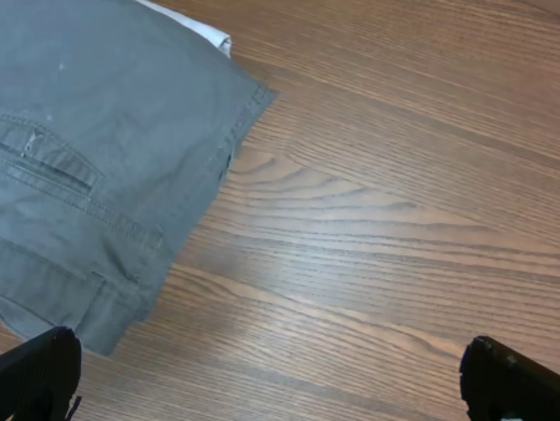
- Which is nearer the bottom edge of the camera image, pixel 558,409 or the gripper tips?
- Pixel 558,409 is nearer the bottom of the camera image than the gripper tips.
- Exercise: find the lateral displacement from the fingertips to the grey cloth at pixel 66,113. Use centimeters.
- Maybe 16 cm left.
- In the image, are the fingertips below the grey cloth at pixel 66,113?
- Yes.
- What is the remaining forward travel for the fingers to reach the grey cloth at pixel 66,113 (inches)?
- About 9 in.
